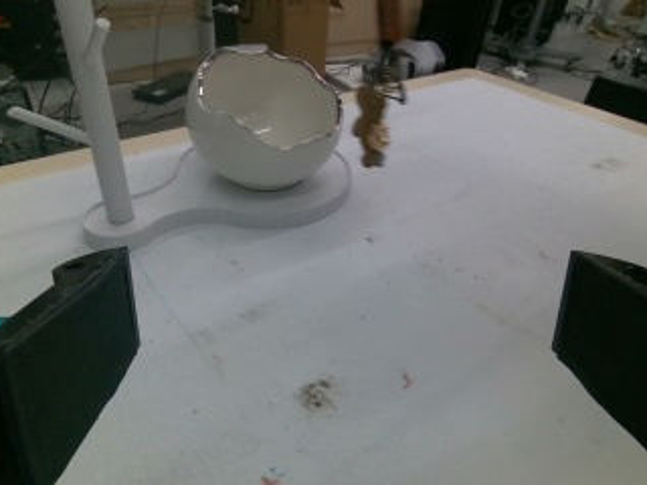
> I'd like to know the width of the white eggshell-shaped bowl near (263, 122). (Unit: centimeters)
Around 13.1 centimeters
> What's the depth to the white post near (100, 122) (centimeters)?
Around 29.7 centimeters
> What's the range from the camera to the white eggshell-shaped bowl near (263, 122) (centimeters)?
Around 42.7 centimeters
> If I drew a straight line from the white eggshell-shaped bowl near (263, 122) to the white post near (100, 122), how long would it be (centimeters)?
Around 16.8 centimeters
